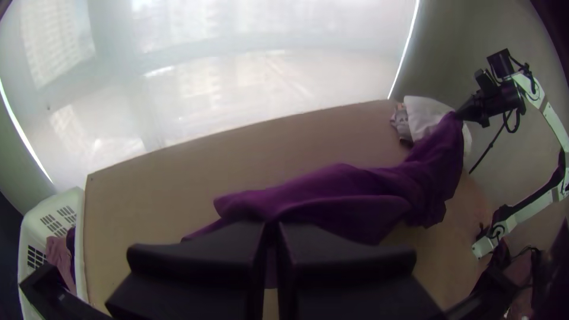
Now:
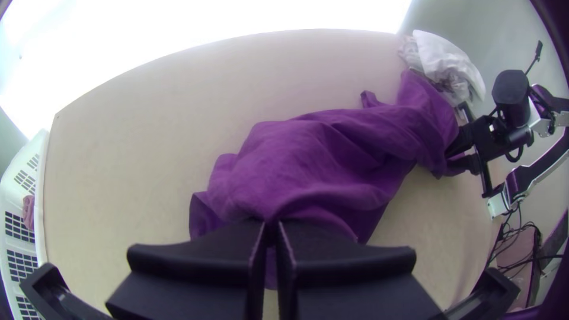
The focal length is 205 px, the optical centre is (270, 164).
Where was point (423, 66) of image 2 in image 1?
[412, 135]
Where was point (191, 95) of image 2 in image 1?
[218, 184]
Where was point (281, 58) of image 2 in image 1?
[288, 149]
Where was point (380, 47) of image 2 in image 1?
[374, 120]
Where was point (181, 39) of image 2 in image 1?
[200, 116]
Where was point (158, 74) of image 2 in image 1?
[187, 159]
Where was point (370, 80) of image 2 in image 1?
[362, 160]
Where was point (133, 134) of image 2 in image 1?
[172, 213]
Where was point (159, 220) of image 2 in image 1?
hidden
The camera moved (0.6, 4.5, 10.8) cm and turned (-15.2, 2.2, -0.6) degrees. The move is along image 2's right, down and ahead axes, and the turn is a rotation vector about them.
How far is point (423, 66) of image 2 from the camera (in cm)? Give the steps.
Same point in image 1: (412, 135)
Lens distortion: too large to triangulate
Depth ≈ 39.9 cm
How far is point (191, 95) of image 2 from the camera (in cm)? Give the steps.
Same point in image 1: (218, 184)
Lens distortion: too large to triangulate
Depth ≈ 32.1 cm
